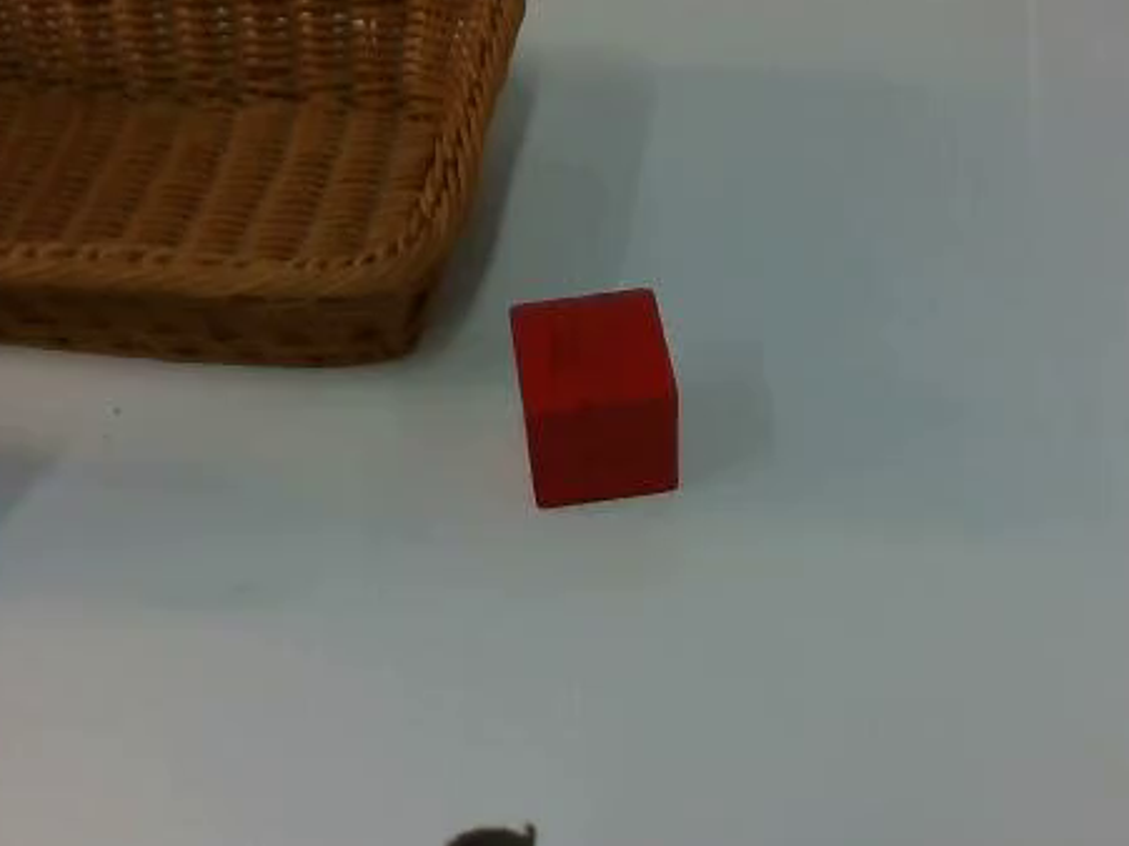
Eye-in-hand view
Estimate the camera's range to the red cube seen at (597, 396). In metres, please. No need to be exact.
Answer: 0.47 m
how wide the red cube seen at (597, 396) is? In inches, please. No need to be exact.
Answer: 2 in
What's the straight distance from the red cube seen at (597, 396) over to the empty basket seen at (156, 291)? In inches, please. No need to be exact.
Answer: 6 in
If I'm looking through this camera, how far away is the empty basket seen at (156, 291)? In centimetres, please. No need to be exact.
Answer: 50 cm
